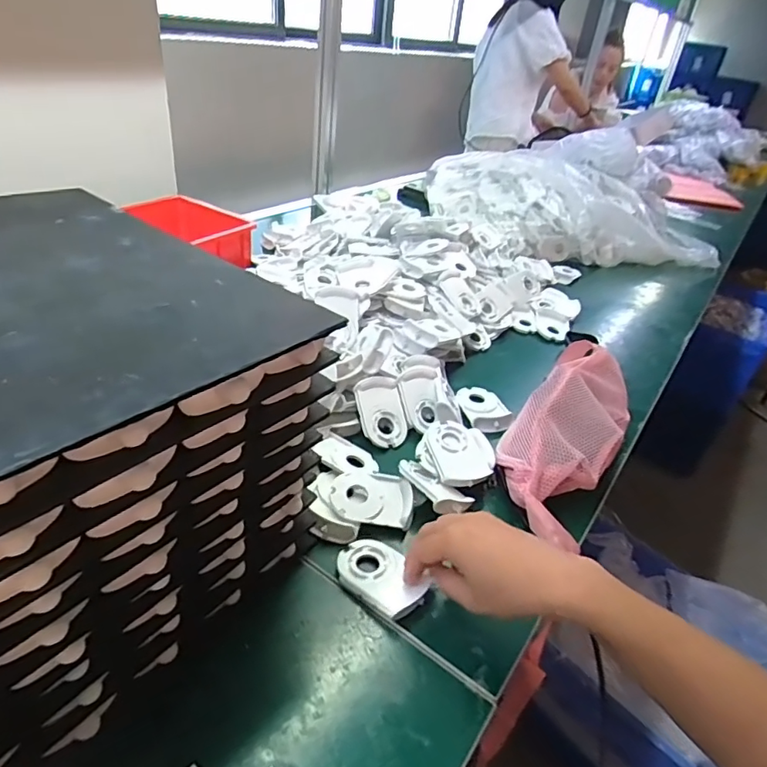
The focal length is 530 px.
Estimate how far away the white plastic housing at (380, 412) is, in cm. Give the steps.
Edge pixels: (372, 376), (390, 448)
Real span ≈ 8.9 cm
Span in the image = √((390 − 372)² + (448 − 376)²) = 74 px
Distance = focal length × real span ÷ span in the image = 530 × 8.9 ÷ 74 = 63.7 cm
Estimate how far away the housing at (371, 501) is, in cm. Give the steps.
Edge pixels: (329, 493), (413, 506)
Real span ≈ 8.6 cm
Span in the image = √((413 − 329)² + (506 − 493)²) = 85 px
Distance = focal length × real span ÷ span in the image = 530 × 8.6 ÷ 85 = 53.6 cm
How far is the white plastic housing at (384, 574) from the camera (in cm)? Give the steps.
Edge pixels: (343, 549), (419, 605)
Real span ≈ 8.3 cm
Span in the image = √((419 − 343)² + (605 − 549)²) = 94 px
Distance = focal length × real span ÷ span in the image = 530 × 8.3 ÷ 94 = 46.8 cm
